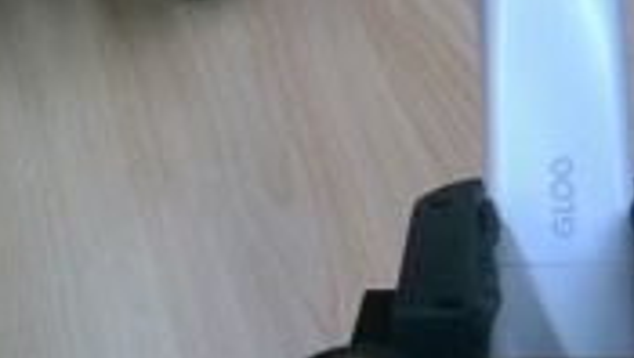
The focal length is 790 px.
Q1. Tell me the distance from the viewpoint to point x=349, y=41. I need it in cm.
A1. 28.6 cm, roughly.

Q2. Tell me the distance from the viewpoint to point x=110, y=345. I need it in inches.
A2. Depth: 9.8 in.

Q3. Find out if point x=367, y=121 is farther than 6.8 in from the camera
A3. yes

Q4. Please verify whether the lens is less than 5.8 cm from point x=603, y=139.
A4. no

